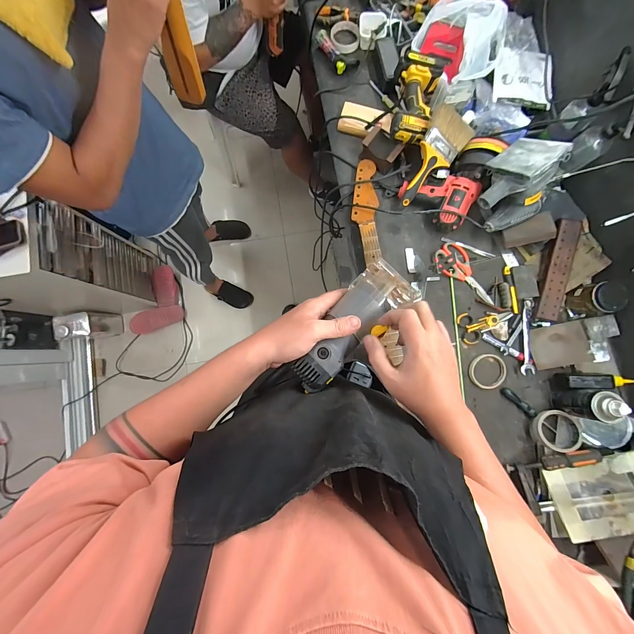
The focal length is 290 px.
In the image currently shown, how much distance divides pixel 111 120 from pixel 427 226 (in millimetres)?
704

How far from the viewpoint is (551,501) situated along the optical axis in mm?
646

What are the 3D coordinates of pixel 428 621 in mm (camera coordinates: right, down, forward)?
(63, 173, 164)

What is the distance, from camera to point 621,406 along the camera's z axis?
21.64 inches

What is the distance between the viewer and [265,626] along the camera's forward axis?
0.14 m

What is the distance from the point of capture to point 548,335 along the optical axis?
0.70 m

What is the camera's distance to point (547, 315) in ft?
2.34

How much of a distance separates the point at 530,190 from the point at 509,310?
28.0 centimetres

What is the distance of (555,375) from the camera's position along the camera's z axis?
27.57 inches

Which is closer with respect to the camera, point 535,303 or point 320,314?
point 320,314

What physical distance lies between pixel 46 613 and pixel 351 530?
0.16 m

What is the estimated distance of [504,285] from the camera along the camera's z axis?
0.73 meters

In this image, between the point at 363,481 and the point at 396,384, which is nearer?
the point at 363,481

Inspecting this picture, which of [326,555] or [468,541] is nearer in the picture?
[326,555]

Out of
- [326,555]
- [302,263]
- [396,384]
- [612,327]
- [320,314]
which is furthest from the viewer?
[302,263]

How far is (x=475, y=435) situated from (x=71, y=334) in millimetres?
1578

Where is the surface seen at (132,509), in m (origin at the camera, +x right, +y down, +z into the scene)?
(-0.120, 0.125, 0.187)

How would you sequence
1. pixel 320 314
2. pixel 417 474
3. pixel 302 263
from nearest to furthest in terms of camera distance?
pixel 417 474, pixel 320 314, pixel 302 263

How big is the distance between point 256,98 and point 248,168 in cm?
54.8

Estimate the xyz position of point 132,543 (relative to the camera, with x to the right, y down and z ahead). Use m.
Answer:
(-0.106, 0.130, 0.165)

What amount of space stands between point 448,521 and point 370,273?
310mm

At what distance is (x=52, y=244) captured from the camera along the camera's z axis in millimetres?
904

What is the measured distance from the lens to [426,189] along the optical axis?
742 mm
